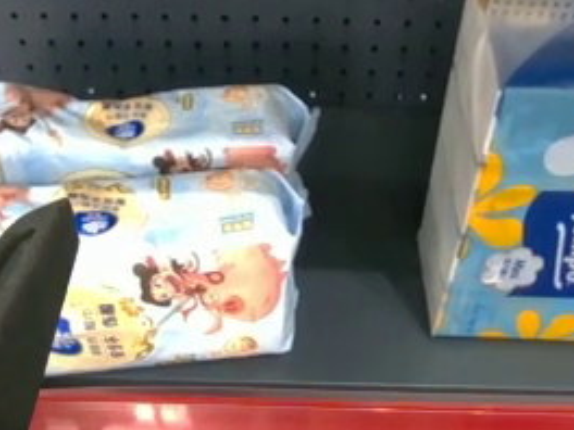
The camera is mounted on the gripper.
sensor-to-pixel (453, 22) distance = 58.9 centimetres.
pixel (242, 333) vs pixel (529, 57) nearer camera = Pixel (529, 57).
depth of pixel (468, 51) = 39.4 centimetres.
